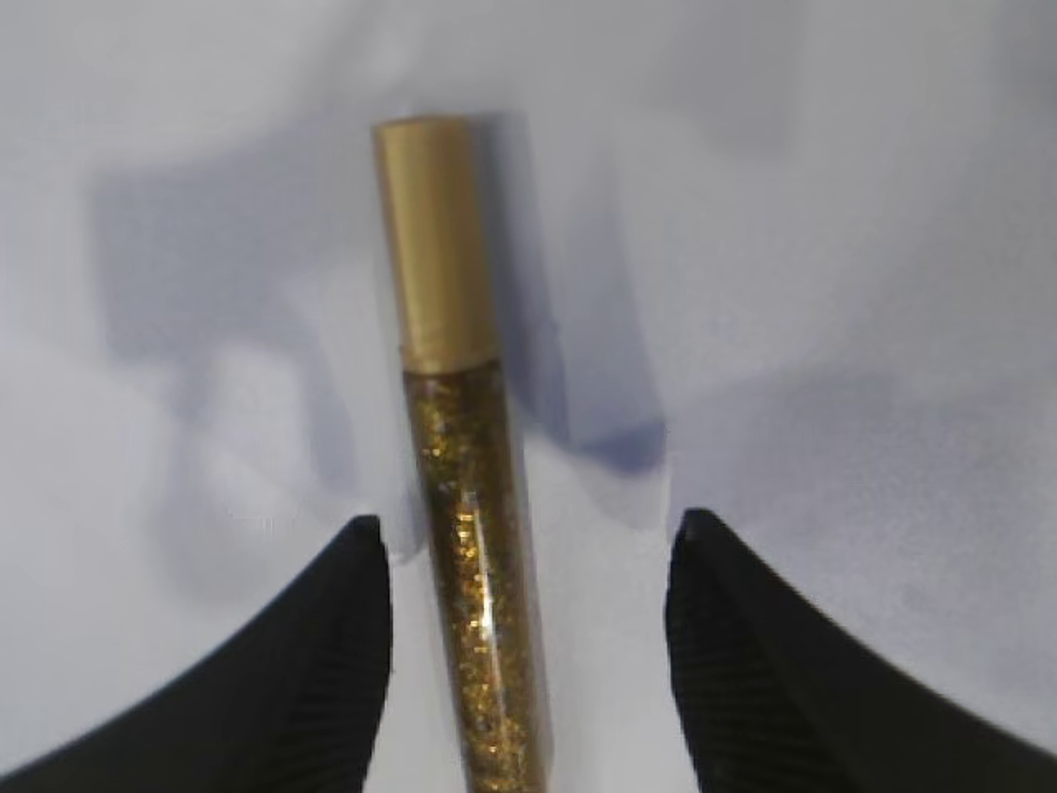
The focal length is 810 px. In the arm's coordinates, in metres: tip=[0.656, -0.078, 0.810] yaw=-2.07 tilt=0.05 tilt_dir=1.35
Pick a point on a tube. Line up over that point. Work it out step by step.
Tube: at (459, 498)
Spot straight below the gripper: (524, 535)
Offset right in the image ≈ -0.009 m
Offset up in the image ≈ 0.009 m
Image right, in the arm's axes = (cos(yaw), sin(yaw)) = (cos(-2.07), sin(-2.07)) = (-0.479, -0.878)
Image up, in the arm's axes = (-sin(yaw), cos(yaw)) = (0.878, -0.479)
Move = offset right × image right + offset up × image up = -0.009 × (-0.479, -0.878) + 0.009 × (0.878, -0.479) = (0.012, 0.004) m
Goal = tip + move = (0.656, -0.078) + (0.012, 0.004) = (0.668, -0.074) m
Length of the move = √(0.012² + 0.004²) = 0.013 m
Already lined up (within 0.02 m)? 0.013 < 0.02, so yes
